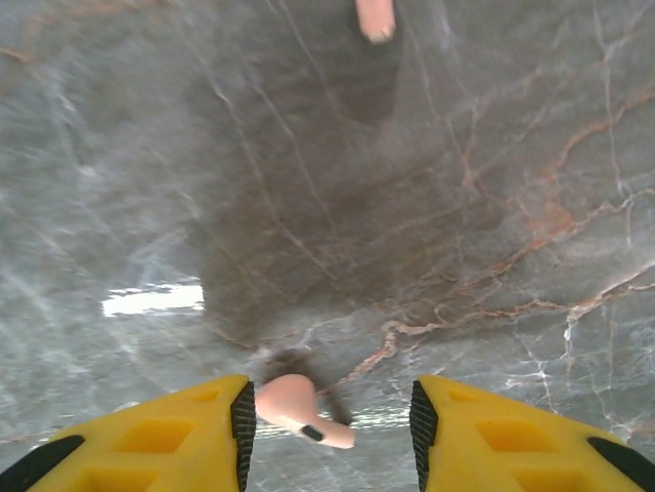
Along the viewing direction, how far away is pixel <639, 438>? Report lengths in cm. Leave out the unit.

12

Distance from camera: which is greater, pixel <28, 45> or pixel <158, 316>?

pixel <158, 316>

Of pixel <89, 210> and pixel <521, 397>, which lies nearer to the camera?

pixel <89, 210>

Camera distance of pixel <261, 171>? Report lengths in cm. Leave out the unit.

9

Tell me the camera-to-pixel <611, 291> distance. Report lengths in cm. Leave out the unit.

10

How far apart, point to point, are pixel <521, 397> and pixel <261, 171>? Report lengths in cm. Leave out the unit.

10

